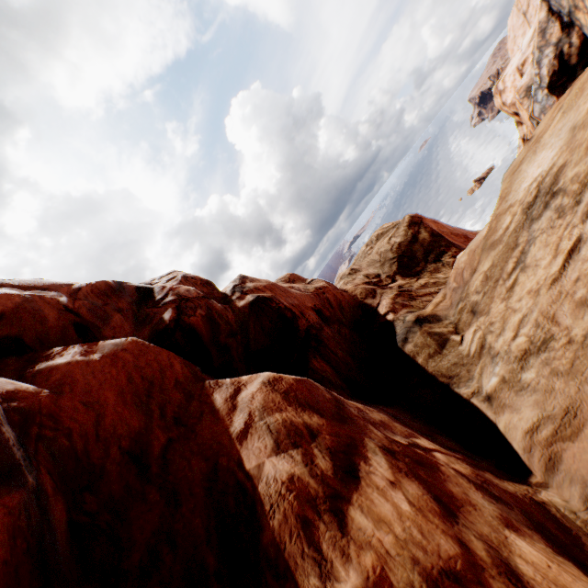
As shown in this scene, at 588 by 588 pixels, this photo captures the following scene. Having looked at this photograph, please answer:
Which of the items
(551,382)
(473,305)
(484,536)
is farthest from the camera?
(473,305)

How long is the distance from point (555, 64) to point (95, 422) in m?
33.5

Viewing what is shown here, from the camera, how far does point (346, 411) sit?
557 cm

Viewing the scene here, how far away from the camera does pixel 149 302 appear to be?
9.37m

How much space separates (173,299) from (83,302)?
2.33 meters

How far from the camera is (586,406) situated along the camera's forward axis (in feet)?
14.8

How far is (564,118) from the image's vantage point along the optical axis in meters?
6.63

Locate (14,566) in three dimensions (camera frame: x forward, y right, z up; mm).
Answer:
(2047, -1948, -1897)

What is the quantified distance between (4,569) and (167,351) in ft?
13.5

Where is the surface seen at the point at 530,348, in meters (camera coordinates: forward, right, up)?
(5.79, 4.66, -1.08)

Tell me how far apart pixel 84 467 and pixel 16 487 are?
122 cm

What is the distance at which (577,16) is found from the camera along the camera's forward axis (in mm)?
18859

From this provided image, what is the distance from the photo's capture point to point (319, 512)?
3172 millimetres

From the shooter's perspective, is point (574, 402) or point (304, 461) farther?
point (574, 402)

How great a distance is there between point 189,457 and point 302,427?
1.72 meters

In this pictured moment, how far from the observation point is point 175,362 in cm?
591

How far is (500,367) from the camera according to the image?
6520 mm

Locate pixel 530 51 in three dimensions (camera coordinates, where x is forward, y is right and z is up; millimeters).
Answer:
(26188, 21073, 21564)

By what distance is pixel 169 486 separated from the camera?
13.0 ft

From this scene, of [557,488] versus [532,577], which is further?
[557,488]

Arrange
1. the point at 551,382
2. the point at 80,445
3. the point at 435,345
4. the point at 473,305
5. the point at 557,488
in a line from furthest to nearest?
the point at 435,345 > the point at 473,305 > the point at 551,382 > the point at 557,488 > the point at 80,445

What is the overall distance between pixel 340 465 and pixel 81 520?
293 cm

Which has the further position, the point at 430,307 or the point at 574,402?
the point at 430,307
